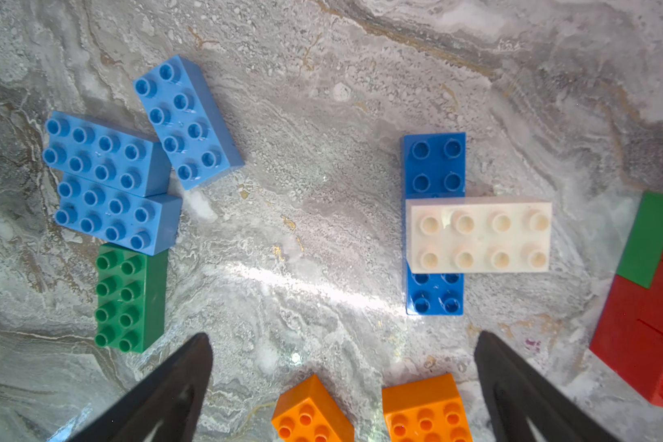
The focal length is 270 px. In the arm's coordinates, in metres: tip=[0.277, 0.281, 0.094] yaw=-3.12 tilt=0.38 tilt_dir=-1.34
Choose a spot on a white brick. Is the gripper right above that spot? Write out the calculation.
White brick: pixel (478, 235)
Spot straight below the gripper: (353, 265)
Gap right in the picture ≈ 0.061 m
Gap up in the picture ≈ 0.030 m
Picture right, in the arm's axes = (cos(yaw), sin(yaw)) = (cos(-3.12), sin(-3.12)) = (-1.000, -0.022)
Picture up, in the arm's axes = (-sin(yaw), cos(yaw)) = (0.022, -1.000)
Move = gap right · picture right + gap up · picture up = 0.061 · (-1.000, -0.022) + 0.030 · (0.022, -1.000) = (-0.060, -0.031) m
Goal = tip + move = (0.277, 0.281) + (-0.060, -0.031) = (0.217, 0.250) m
Length of the move = √((-0.060)² + (-0.031)²) = 0.068 m
Lined up (within 0.02 m)? 0.068 ≥ 0.02, so no
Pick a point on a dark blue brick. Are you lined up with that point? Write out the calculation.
Dark blue brick: pixel (434, 157)
Spot straight below the gripper: (353, 265)
Gap right in the picture ≈ 0.043 m
Gap up in the picture ≈ 0.064 m
Picture right, in the arm's axes = (cos(yaw), sin(yaw)) = (cos(-3.12), sin(-3.12)) = (-1.000, -0.022)
Picture up, in the arm's axes = (-sin(yaw), cos(yaw)) = (0.022, -1.000)
Move = gap right · picture right + gap up · picture up = 0.043 · (-1.000, -0.022) + 0.064 · (0.022, -1.000) = (-0.042, -0.065) m
Goal = tip + move = (0.277, 0.281) + (-0.042, -0.065) = (0.235, 0.216) m
Length of the move = √((-0.042)² + (-0.065)²) = 0.077 m
Lined up (within 0.02 m)? 0.077 ≥ 0.02, so no
